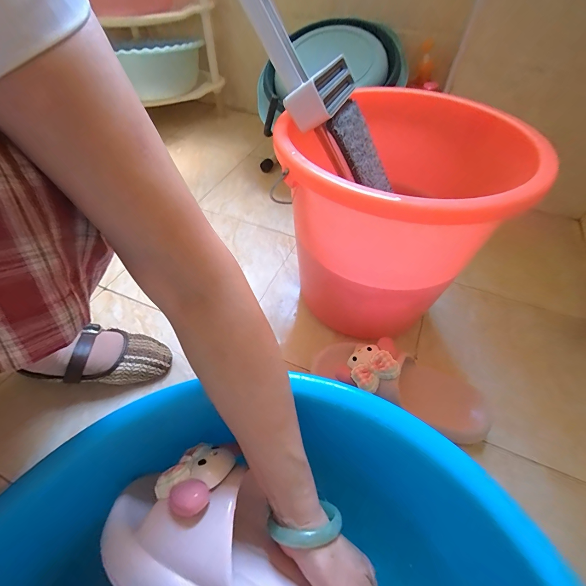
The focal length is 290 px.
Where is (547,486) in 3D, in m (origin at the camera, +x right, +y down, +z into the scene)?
(0.332, 0.253, 0.384)

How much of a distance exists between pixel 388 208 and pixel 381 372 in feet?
0.695

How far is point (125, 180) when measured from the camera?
0.518 ft

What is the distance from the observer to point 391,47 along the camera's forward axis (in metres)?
0.702

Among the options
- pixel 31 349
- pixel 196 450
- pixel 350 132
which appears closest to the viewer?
pixel 31 349

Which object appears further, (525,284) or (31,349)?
(525,284)

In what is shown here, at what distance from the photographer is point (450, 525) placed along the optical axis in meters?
0.261

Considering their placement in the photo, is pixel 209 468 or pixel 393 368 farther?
pixel 393 368

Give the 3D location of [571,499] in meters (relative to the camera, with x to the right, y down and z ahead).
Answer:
(0.355, 0.262, 0.374)

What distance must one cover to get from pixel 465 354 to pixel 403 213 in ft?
1.220

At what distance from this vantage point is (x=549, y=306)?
1.890ft

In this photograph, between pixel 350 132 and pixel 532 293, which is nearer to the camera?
pixel 350 132

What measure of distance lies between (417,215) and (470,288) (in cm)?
42.8

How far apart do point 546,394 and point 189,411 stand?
0.538m

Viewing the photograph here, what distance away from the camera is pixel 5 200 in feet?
0.433

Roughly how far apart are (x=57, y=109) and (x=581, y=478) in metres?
0.645

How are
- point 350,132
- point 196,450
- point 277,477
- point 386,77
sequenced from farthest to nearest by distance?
point 386,77, point 350,132, point 196,450, point 277,477

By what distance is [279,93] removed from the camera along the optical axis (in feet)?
2.299

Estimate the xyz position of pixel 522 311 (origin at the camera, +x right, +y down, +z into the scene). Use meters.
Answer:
(0.443, 0.035, 0.568)

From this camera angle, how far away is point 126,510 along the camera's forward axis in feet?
0.879

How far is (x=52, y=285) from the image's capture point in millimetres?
151

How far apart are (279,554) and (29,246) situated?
1.021 feet

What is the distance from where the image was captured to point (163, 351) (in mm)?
480
